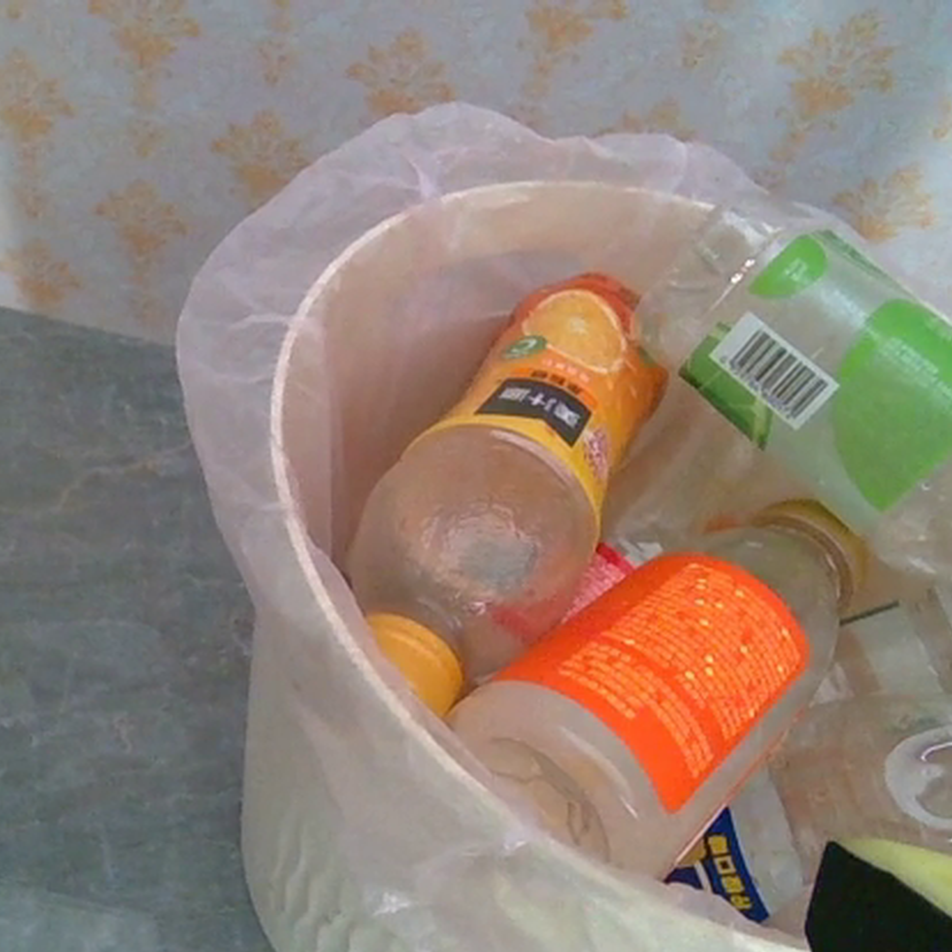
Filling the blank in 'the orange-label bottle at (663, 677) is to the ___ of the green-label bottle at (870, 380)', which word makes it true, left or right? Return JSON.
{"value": "left"}
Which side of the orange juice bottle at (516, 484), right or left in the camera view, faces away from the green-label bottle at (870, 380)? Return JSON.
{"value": "left"}
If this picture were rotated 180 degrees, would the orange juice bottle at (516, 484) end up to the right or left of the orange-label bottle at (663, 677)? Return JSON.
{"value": "right"}
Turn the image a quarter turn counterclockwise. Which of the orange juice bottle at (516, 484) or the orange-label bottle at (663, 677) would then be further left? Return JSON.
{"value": "the orange juice bottle"}
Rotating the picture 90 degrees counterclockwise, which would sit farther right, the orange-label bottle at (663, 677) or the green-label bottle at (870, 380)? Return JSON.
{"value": "the orange-label bottle"}
